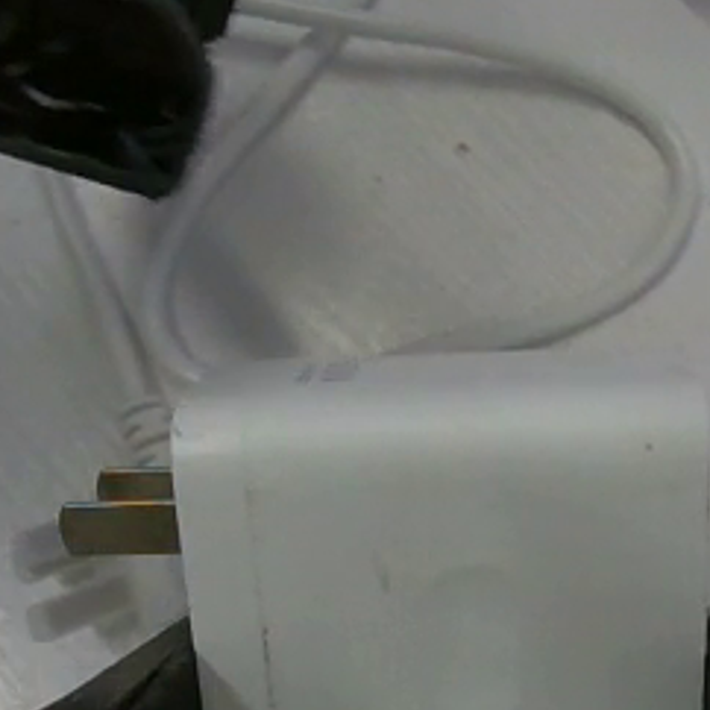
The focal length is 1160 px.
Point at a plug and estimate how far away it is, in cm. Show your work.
Location: (447, 553)
Endpoints: (188, 603), (704, 588)
Apparent size = √((704 - 188)² + (603 - 588)²) = 516 px
Physical size ≈ 5.4 cm
Depth = focal length · physical size / apparent size = 1160 · 5.4 / 516 = 12.1 cm
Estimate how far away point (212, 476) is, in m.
0.117
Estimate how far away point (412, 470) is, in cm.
11.7
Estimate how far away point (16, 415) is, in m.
0.269
